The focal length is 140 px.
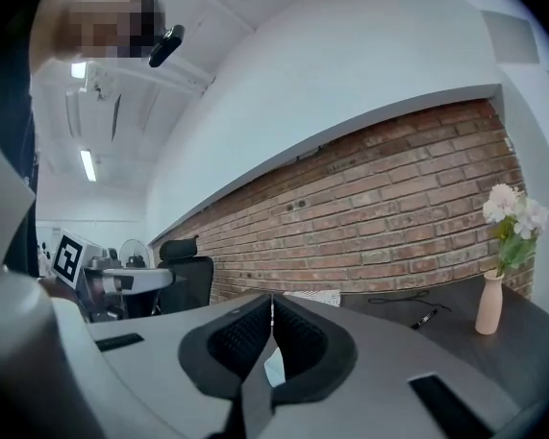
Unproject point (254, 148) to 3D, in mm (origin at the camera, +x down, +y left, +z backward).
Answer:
(-377, 107, -725)

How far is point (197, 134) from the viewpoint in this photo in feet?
3.99

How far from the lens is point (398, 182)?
450 millimetres

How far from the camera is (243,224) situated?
95.5 cm

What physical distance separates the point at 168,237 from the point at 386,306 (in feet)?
9.17

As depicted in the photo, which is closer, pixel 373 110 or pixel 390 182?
pixel 373 110

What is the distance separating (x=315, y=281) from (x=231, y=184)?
2.392 feet

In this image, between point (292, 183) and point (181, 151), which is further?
point (181, 151)

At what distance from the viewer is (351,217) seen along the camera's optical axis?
0.56m

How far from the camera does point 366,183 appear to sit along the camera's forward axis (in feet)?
1.72

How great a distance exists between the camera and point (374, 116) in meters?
0.42

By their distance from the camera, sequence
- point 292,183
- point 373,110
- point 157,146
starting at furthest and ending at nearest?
point 157,146
point 292,183
point 373,110

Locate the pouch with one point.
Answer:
(274,368)

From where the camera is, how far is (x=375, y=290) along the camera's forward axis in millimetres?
482

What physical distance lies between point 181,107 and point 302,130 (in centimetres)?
218.2

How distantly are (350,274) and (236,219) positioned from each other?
78.1cm

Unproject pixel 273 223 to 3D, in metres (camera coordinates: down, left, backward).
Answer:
(0.021, 0.005, -0.807)

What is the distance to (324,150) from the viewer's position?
0.63 meters
